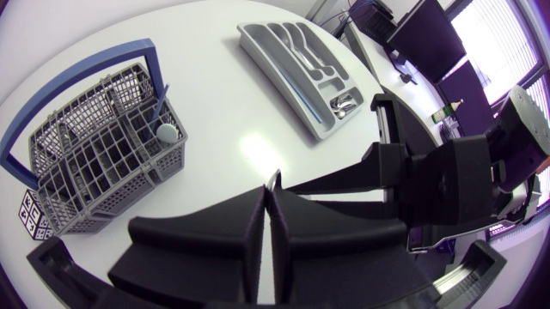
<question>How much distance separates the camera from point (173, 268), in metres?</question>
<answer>Estimated at 0.033 metres.</answer>
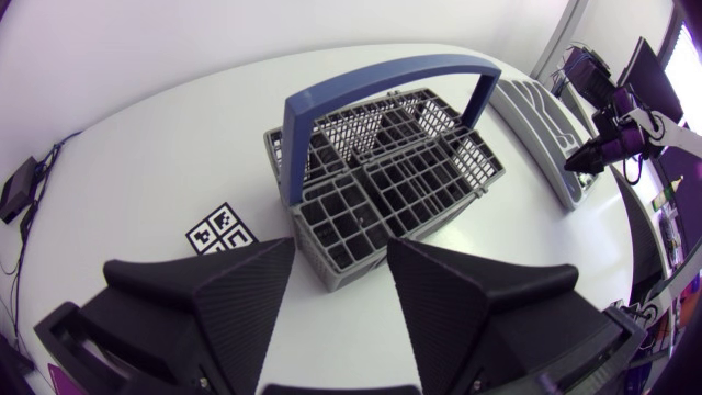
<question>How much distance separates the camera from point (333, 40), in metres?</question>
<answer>Estimated at 0.555 metres.</answer>
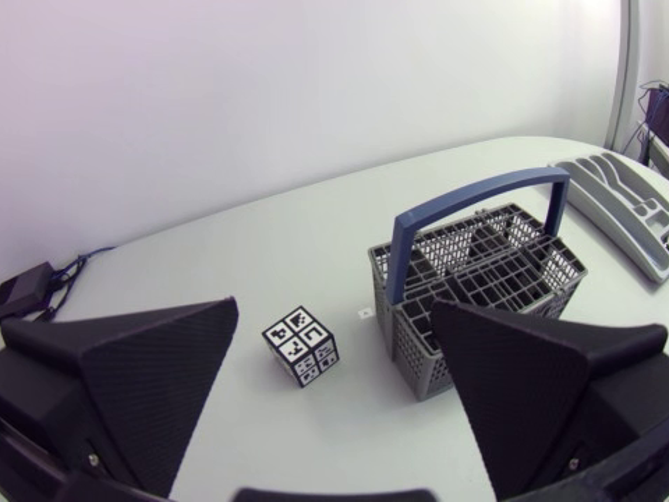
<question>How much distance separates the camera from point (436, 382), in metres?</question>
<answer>Estimated at 0.292 metres.</answer>
